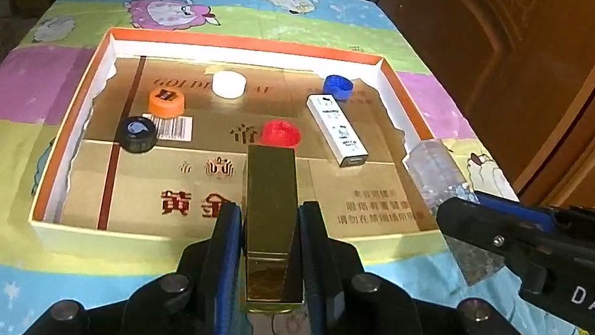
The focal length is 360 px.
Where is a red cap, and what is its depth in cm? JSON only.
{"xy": [280, 133], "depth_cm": 29.1}
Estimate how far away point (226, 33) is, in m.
0.435
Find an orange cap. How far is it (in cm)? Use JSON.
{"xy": [165, 104], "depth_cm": 28.3}
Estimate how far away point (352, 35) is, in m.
0.514
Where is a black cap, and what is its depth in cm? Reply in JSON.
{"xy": [135, 130], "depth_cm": 25.2}
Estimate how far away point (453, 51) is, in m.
0.795
